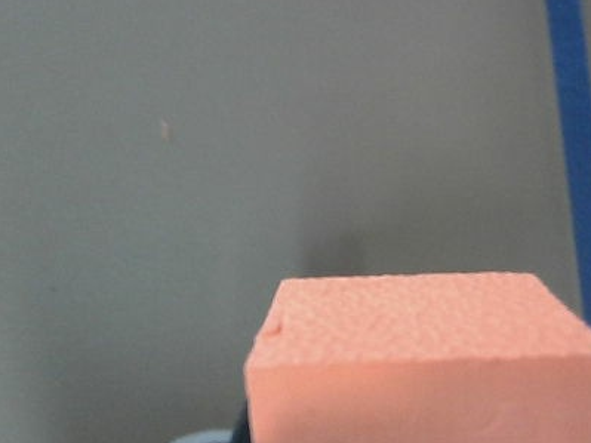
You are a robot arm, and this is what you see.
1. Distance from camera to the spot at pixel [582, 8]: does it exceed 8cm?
yes
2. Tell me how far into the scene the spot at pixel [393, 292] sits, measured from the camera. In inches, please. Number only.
5.5
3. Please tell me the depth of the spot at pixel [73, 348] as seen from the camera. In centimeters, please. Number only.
18.4
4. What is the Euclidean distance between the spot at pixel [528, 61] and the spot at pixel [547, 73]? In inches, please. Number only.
0.2
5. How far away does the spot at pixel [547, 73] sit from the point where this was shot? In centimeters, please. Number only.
16.6
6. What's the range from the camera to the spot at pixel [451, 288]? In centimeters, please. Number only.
14.0
